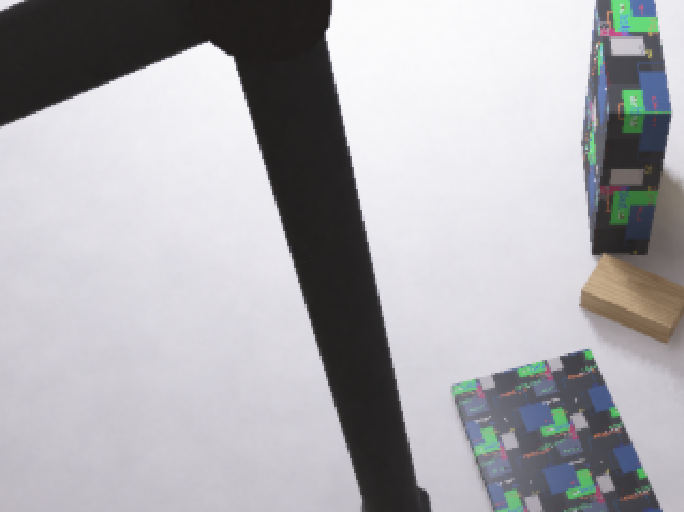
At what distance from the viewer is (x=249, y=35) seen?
0.490 metres

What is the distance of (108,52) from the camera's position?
0.501 metres

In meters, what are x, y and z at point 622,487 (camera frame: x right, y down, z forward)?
(0.246, 0.203, 1.009)

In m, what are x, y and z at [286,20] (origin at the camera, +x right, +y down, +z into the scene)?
(-0.020, -0.093, 0.485)

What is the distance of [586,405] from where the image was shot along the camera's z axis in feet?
3.494

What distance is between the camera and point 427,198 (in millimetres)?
1259

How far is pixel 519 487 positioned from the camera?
3.345ft

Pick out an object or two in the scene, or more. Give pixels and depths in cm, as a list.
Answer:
- box (625, 123): 104.3 cm
- block (635, 298): 111.7 cm

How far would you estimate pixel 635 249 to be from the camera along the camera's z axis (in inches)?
46.39

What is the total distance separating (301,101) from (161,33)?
0.067 metres

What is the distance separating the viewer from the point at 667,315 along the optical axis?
1101 millimetres

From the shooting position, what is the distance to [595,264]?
1183 mm

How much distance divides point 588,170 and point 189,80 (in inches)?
18.62
